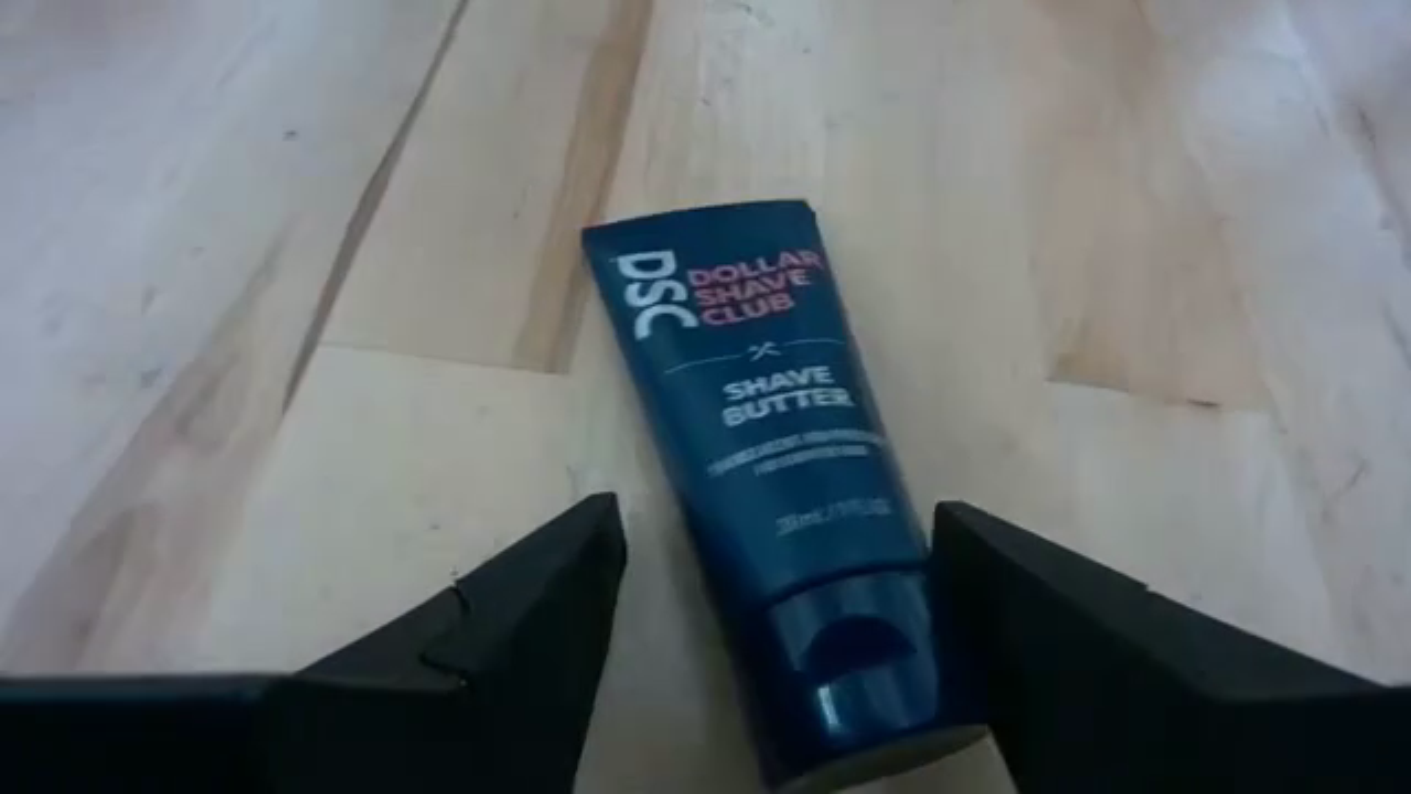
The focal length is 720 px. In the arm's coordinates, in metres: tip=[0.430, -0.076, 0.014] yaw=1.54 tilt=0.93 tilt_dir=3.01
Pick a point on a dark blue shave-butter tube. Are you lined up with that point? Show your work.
Dark blue shave-butter tube: at (759, 420)
Going straight down, the gripper lands at: (777, 527)
Offset right in the image ~ -0.007 m
Offset up in the image ~ 0.007 m
Image right, in the arm's axes = (cos(yaw), sin(yaw)) = (cos(1.54), sin(1.54)) = (0.031, 1.000)
Image up, in the arm's axes = (-sin(yaw), cos(yaw)) = (-1.000, 0.031)
Move = offset right * image right + offset up * image up = -0.007 * (0.031, 1.000) + 0.007 * (-1.000, 0.031) = (-0.007, -0.007) m
New position = tip + move = (0.430, -0.076) + (-0.007, -0.007) = (0.423, -0.083) m
Distance to move = sqrt((-0.007)**2 + (-0.007)**2) = 0.010 m
Lined up (within 0.02 m)? 0.010 < 0.02, so yes
